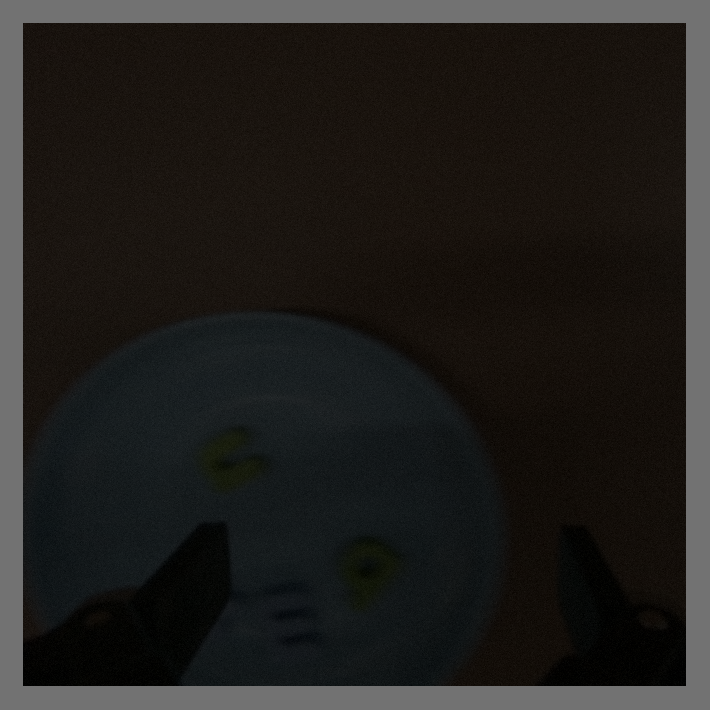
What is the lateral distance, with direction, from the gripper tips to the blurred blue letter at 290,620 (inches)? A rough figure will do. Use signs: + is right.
-2

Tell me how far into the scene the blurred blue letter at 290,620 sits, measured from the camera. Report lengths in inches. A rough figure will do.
10

